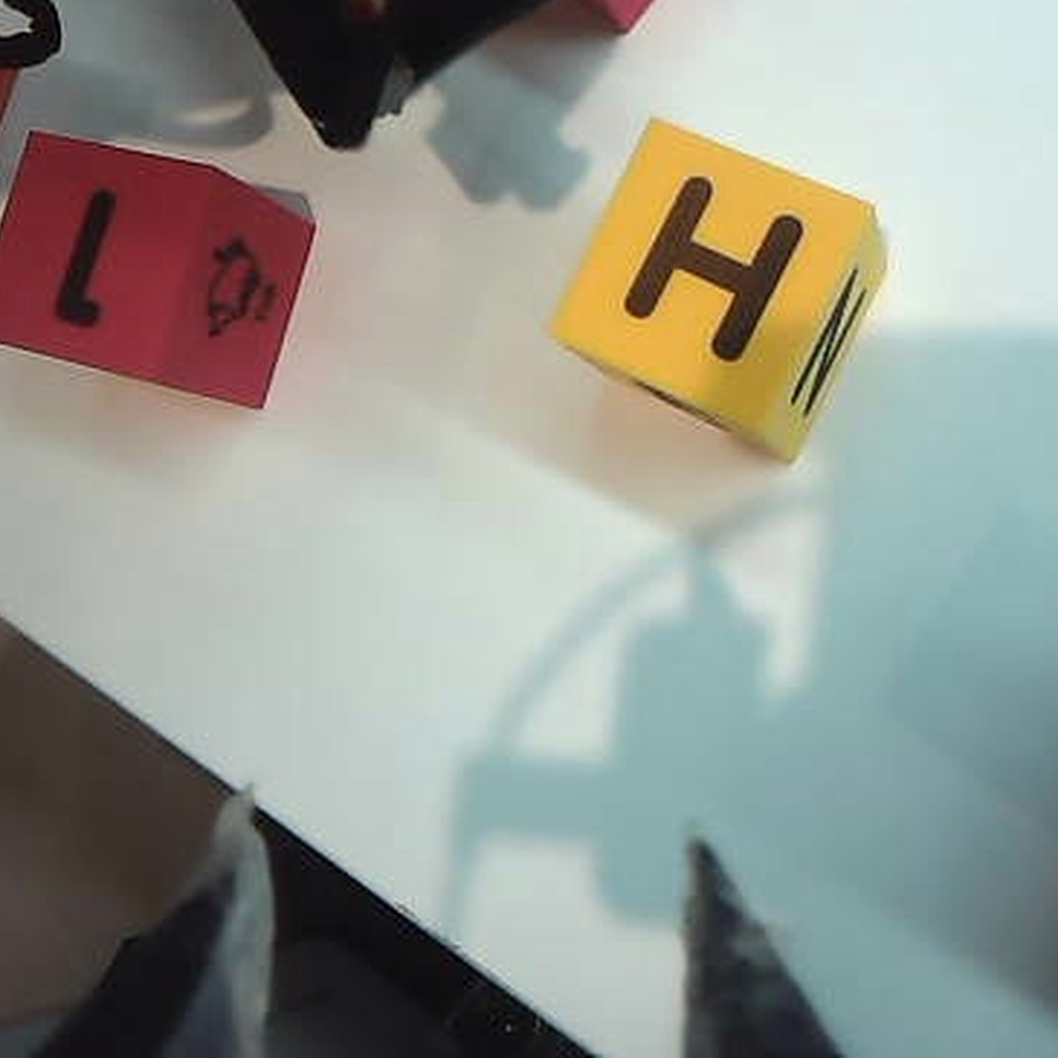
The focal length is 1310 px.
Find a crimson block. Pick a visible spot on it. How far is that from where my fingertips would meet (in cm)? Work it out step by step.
Where the fingertips would meet: at (473, 871), depth ≈ 9.6 cm
Crimson block: at (137, 262), depth ≈ 29.6 cm
Ahead = object depth - fingertip depth = 29.6 - 9.6 = 20.0 cm
Right of the fingertips ≈ -9.4 cm
Down from the fingertips ≈ -5.9 cm
Distance = √(ahead² + right² + down²) = √(20.0² + (-9.4)² + (-5.9)²) = 22.9 cm
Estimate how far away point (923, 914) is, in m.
0.28
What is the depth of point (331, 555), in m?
0.33
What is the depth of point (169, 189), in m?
0.30
